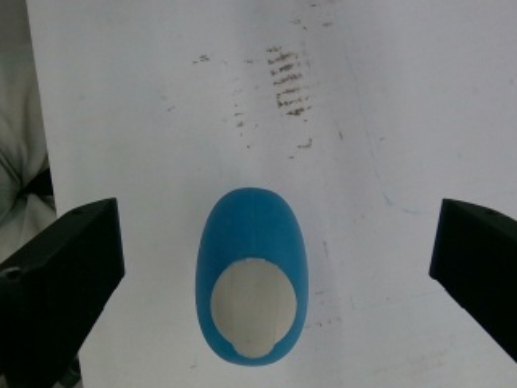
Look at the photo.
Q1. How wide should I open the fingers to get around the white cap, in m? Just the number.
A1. 0.033

